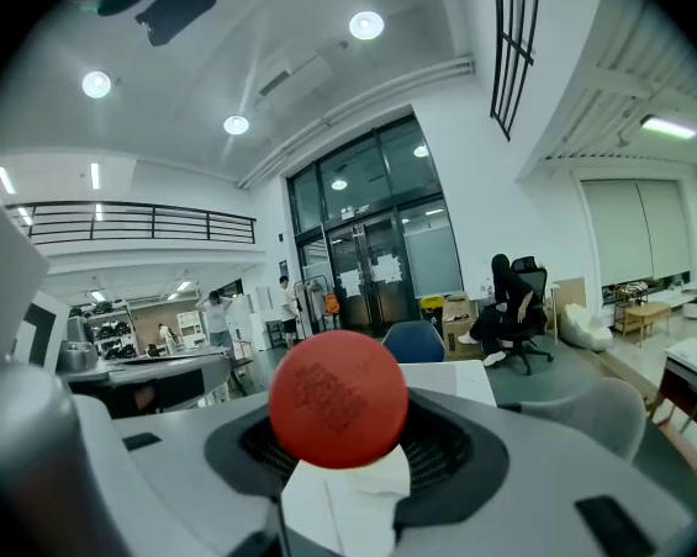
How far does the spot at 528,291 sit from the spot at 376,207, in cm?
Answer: Somewhere around 287cm.
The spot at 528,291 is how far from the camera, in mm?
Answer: Estimated at 1334mm.
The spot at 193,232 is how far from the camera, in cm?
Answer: The spot at 193,232 sits about 348cm away.
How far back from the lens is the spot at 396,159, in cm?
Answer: I'd estimate 337cm.
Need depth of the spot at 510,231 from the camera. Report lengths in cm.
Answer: Close to 226cm.
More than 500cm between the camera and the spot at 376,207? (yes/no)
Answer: No
